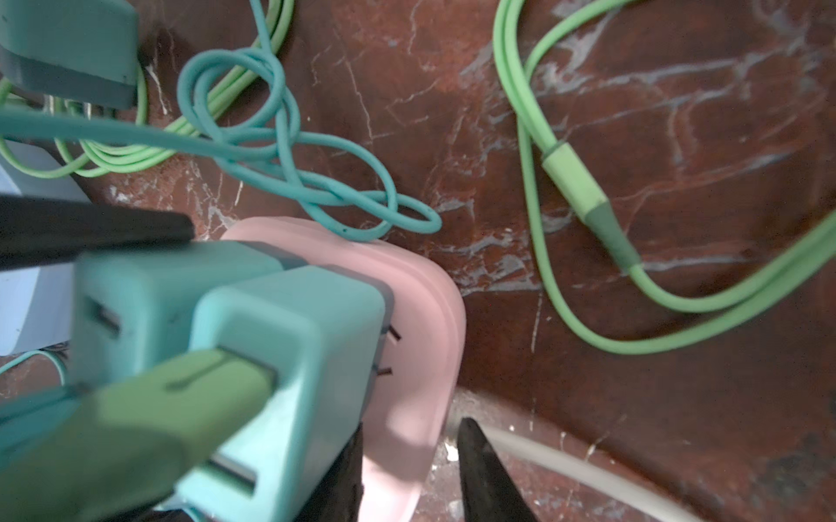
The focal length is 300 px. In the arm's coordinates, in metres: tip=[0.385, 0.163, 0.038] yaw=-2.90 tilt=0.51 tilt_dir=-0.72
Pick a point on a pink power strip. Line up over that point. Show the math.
Pink power strip: pixel (405, 416)
Going straight down, the gripper lands at: (404, 430)
Gap right in the picture ≈ 0.002 m
Gap up in the picture ≈ 0.008 m
Picture right, in the arm's axes = (cos(yaw), sin(yaw)) = (cos(-2.90), sin(-2.90)) = (-0.971, -0.239)
Picture up, in the arm's axes = (-sin(yaw), cos(yaw)) = (0.239, -0.971)
Move = gap right × picture right + gap up × picture up = 0.002 × (-0.971, -0.239) + 0.008 × (0.239, -0.971) = (0.000, -0.008) m
Goal = tip + move = (0.385, 0.163) + (0.000, -0.008) = (0.385, 0.155) m
Length of the move = √(0.000² + (-0.008)²) = 0.008 m
Lined up already (within 0.02 m)? 0.008 < 0.02, so yes
